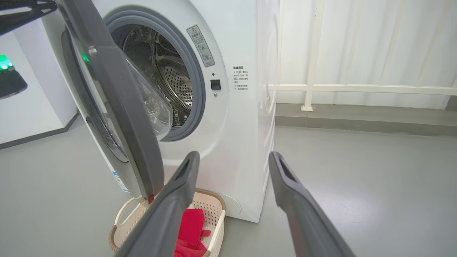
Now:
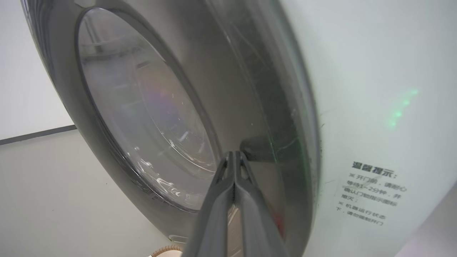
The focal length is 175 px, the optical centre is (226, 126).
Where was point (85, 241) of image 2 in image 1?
[66, 220]
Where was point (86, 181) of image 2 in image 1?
[50, 183]
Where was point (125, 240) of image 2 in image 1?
[105, 209]
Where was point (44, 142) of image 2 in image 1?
out of view
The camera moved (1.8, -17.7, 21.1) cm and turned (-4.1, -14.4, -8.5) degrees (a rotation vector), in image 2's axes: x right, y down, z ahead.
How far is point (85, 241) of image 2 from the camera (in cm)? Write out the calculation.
Same point in image 1: (66, 220)
Lens distortion: too large to triangulate
Depth by eye ~ 59.1 cm
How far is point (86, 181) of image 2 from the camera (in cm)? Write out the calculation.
Same point in image 1: (50, 183)
Lens distortion: too large to triangulate
Depth by eye ~ 87.1 cm
